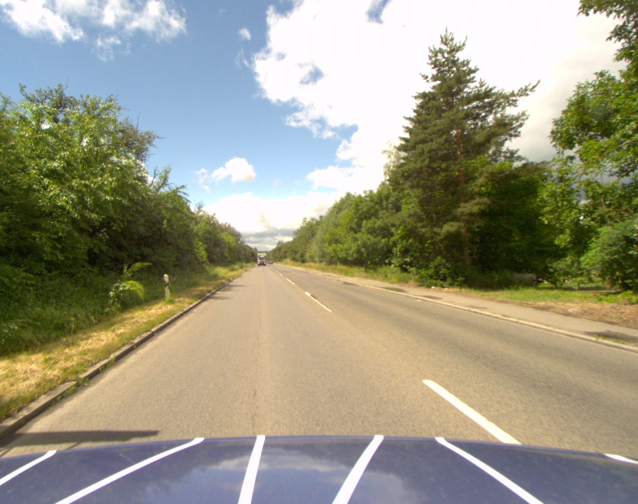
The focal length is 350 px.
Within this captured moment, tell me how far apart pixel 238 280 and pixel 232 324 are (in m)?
18.9

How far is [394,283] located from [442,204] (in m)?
6.36

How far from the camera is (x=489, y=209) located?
20622mm

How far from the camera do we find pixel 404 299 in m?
15.4

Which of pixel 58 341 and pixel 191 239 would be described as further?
pixel 191 239

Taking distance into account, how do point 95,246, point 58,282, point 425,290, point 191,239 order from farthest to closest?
point 191,239
point 425,290
point 95,246
point 58,282

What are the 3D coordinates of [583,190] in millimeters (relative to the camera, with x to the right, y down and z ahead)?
(8375, -1948, 13030)

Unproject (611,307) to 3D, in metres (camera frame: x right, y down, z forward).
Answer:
(8.09, 1.61, 11.39)

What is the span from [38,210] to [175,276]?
38.6 feet

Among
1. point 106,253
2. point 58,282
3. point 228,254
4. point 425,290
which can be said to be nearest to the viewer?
point 58,282

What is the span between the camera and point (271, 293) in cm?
1694

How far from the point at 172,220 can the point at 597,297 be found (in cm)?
1986

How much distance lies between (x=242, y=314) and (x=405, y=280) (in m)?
13.3

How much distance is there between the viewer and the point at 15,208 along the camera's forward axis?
8530 millimetres

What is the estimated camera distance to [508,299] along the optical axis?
45.6 ft

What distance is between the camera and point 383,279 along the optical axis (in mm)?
25186

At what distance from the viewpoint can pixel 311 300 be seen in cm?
1399

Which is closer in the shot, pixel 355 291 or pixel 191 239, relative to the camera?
pixel 355 291

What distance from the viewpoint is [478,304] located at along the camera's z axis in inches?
531

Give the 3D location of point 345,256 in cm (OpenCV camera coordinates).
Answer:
(275, 63, 4211)

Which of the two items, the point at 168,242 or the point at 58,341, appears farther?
the point at 168,242

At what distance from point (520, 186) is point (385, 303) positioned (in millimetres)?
11512

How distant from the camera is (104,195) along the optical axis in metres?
11.8
